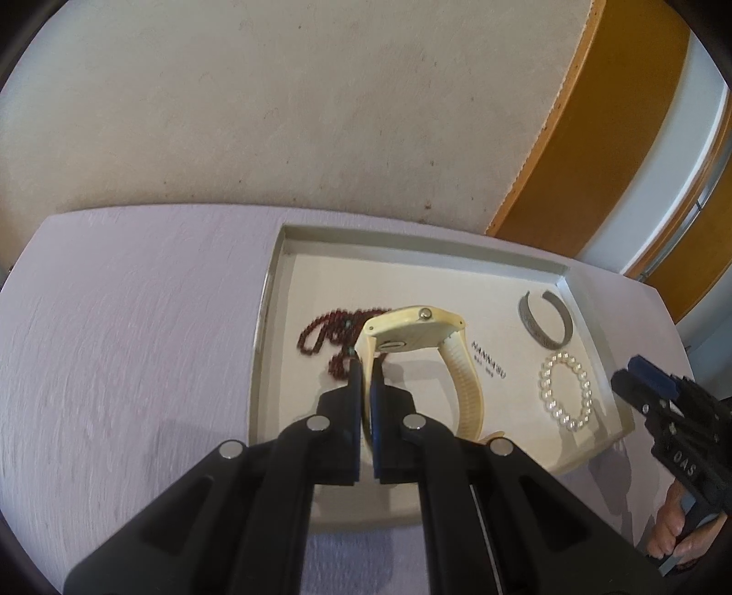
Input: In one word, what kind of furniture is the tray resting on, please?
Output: Table
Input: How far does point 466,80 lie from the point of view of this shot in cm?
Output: 17.1
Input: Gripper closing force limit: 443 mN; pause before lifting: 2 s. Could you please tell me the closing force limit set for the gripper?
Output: The gripper's closing force limit is 443 mN.
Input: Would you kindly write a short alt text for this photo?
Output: A gripper holds a wrist accessory over a white tray of jewellery.
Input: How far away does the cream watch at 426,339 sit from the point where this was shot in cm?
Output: 12.2
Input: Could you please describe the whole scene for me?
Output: A dark gripper is holding a cream-coloured watch above a shallow white tray on a pale surface. In the tray are a dark red beaded piece, an open metal cuff and a bracelet of white pearl-like beads. At the right edge, a hand is near another dark device, and orange-brown and white panels are visible behind.
